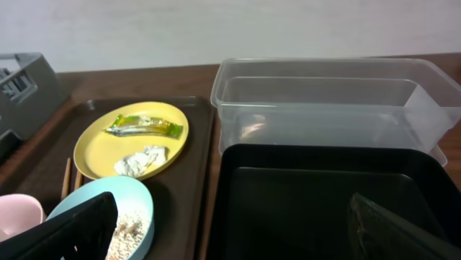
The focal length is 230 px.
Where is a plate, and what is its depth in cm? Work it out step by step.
Location: (101, 148)
Edge pixels: (78, 140), (185, 140)
Size in the image = 185 − 78 = 107 px
Physical size ≈ 17.8 cm
Depth = focal length × physical size / size in the image = 230 × 17.8 / 107 = 38.3 cm
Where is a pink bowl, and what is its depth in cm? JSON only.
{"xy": [21, 215], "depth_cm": 28.4}
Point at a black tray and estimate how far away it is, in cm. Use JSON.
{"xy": [289, 186], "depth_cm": 31.7}
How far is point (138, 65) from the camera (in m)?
0.608
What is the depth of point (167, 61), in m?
0.598
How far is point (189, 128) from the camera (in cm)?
42.1
